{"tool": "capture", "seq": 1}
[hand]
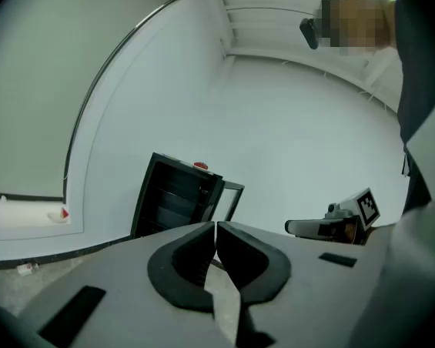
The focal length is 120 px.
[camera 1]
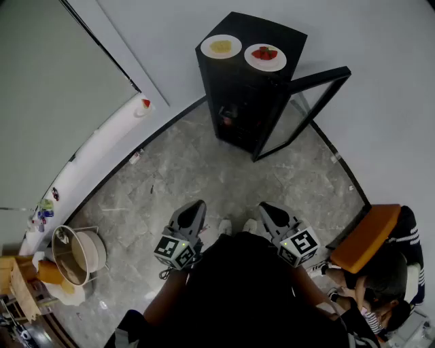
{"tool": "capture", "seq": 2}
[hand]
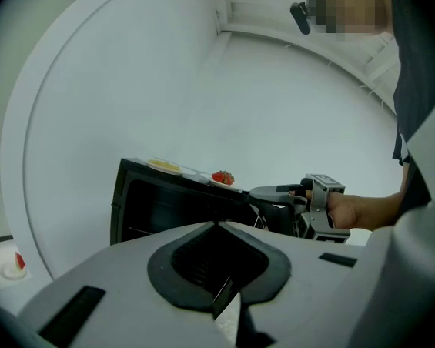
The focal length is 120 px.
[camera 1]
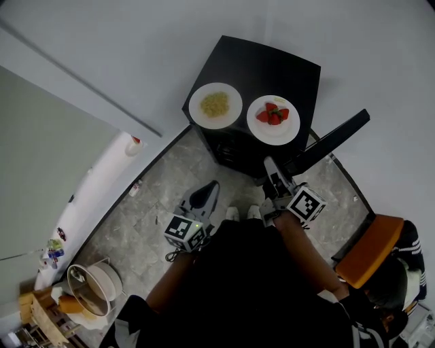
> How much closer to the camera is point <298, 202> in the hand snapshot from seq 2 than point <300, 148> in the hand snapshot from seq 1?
82.4 centimeters
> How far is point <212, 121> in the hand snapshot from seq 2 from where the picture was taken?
92.7 centimeters
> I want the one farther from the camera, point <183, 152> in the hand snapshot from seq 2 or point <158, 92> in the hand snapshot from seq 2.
point <183, 152> in the hand snapshot from seq 2
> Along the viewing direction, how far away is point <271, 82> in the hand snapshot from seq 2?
87.0 centimeters
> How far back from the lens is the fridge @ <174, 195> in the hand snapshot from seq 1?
81.6 centimeters
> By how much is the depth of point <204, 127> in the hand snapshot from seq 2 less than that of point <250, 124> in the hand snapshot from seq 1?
23.5 centimeters
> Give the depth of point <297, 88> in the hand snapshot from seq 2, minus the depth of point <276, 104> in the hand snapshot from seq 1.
-25.4 centimeters
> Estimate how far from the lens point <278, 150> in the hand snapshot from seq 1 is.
107.5 centimeters
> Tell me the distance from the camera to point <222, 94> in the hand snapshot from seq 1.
127.1 centimeters
